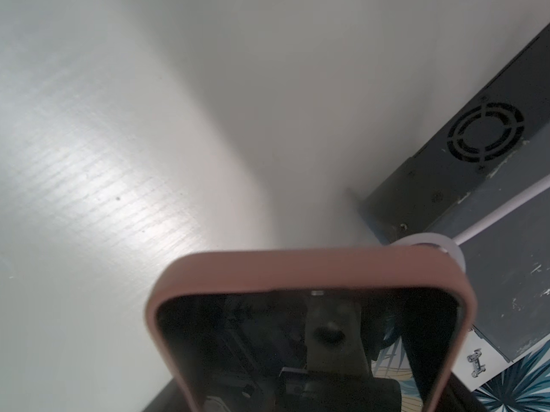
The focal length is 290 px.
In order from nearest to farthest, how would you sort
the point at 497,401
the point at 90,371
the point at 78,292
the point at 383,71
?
the point at 383,71 → the point at 78,292 → the point at 90,371 → the point at 497,401

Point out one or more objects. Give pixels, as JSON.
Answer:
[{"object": "white cord", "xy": [524, 197]}]

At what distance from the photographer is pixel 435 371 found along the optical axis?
62 mm

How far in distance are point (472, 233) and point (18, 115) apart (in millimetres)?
208

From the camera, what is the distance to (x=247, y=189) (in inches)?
6.02

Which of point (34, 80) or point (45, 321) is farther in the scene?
point (45, 321)

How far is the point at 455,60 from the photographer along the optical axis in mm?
142

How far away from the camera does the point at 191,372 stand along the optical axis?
0.242 feet

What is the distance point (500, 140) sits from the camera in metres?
0.136

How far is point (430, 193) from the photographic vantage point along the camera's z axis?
0.150 meters

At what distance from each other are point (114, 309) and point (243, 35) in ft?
0.489

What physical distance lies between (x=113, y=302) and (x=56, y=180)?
7.2cm

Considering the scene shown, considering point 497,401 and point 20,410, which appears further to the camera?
point 497,401

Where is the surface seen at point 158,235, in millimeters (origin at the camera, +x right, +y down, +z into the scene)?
(-57, 14, 153)

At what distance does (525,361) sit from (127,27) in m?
0.964

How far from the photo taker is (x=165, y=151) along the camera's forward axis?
131 mm

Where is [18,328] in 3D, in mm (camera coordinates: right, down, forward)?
(-126, 58, 161)

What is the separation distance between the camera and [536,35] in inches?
5.74
